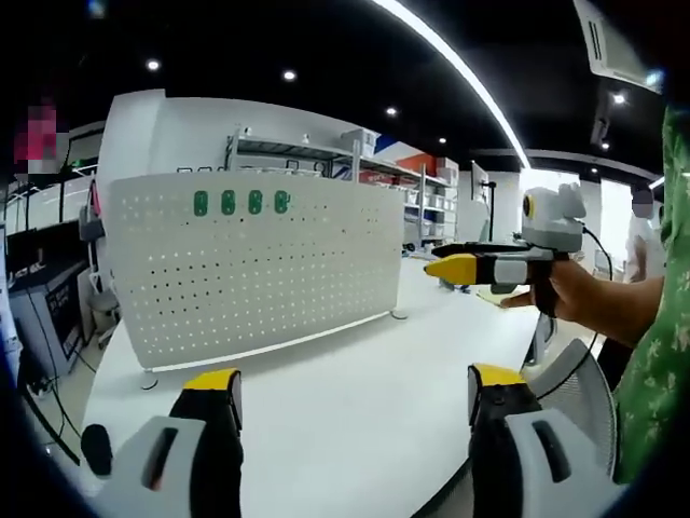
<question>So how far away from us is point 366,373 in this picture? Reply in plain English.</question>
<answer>Measured from the camera, point 366,373 is 411mm away.</answer>
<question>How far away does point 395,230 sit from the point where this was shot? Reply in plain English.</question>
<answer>Looking through the camera, point 395,230 is about 639mm away.</answer>
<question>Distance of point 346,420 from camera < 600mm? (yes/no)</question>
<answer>Yes</answer>
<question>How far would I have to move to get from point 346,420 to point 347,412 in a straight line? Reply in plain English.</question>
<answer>Going straight from point 346,420 to point 347,412 covers 17mm.</answer>
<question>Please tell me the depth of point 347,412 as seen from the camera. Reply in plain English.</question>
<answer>In camera coordinates, point 347,412 has a depth of 309mm.</answer>
